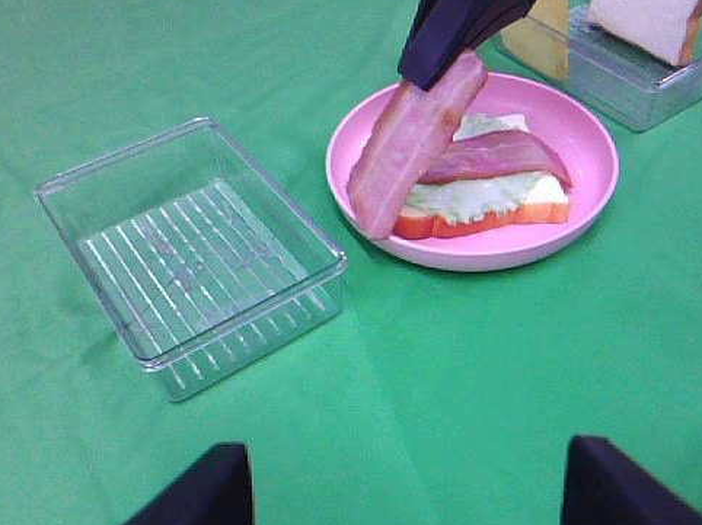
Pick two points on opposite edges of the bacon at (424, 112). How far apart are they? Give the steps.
True size ≈ 12.7 cm
Endpoints: (356, 221), (464, 51)
Size in pixels = √((464 - 356)² + (221 - 51)²) = 201 px
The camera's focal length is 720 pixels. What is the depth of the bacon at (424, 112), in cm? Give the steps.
Distance from the camera = focal length × true size / size in pixels = 720 × 12.7 / 201 = 45.5 cm
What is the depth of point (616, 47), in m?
0.67
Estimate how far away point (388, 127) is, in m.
0.44
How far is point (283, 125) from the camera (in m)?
0.61
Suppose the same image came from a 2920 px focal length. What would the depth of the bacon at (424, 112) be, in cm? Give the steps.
Distance from the camera = focal length × true size / size in pixels = 2920 × 12.7 / 201 = 184.5 cm
